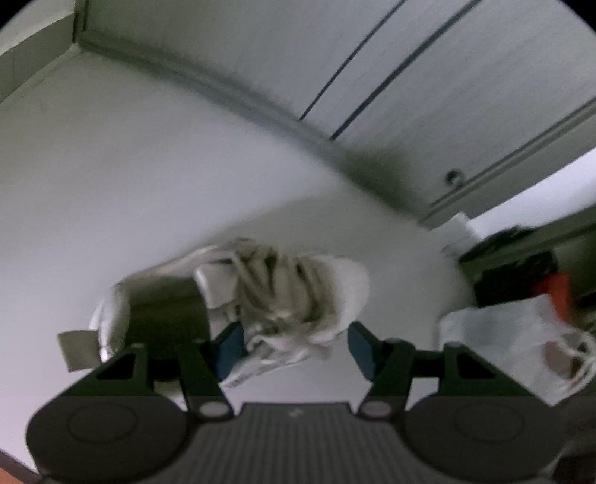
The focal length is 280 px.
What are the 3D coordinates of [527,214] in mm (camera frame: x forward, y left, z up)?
(356, -406, 84)

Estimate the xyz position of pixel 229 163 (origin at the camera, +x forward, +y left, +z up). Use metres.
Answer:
(0.328, 0.085, 0.125)

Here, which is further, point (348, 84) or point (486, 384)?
point (348, 84)

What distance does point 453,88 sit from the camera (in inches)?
9.86

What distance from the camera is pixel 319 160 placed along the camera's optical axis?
0.394 metres

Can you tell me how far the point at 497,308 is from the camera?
1.125 ft

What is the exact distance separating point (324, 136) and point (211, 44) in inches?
8.48

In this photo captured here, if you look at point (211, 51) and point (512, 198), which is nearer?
point (211, 51)

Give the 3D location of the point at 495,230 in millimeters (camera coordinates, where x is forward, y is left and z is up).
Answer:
(416, -369, 58)

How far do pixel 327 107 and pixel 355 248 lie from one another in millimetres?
201

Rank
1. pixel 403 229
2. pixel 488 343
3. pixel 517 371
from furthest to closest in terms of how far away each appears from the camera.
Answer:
1. pixel 403 229
2. pixel 488 343
3. pixel 517 371

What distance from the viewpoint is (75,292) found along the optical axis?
20.1 centimetres

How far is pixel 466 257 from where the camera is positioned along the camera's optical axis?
0.478 metres

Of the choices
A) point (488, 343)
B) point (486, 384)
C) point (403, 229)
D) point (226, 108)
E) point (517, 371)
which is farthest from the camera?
point (403, 229)

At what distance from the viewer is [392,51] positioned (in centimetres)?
24.0

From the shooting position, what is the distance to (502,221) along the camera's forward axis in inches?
15.47

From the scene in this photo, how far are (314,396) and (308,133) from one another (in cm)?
34.5

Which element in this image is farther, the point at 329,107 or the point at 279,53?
the point at 329,107

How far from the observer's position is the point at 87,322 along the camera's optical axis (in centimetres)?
20.0

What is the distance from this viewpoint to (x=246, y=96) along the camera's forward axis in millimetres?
337

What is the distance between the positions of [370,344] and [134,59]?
1.553 feet

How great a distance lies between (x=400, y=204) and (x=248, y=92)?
0.990 feet

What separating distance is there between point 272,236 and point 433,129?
26.2 cm
